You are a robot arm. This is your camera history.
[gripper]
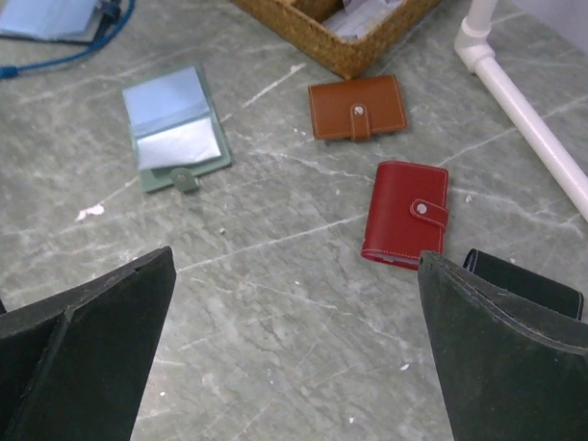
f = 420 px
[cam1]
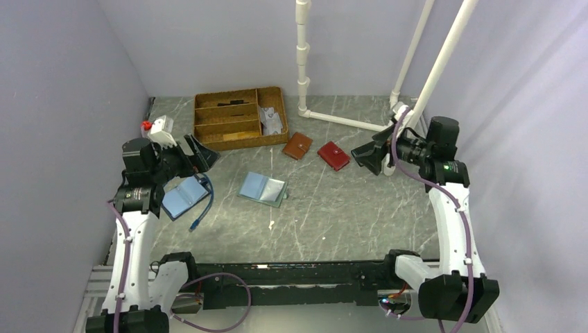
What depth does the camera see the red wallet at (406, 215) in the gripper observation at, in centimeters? 42.1 cm
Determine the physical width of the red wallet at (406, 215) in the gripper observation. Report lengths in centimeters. 7.7 cm
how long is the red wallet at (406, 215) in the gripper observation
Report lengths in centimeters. 11.0 cm
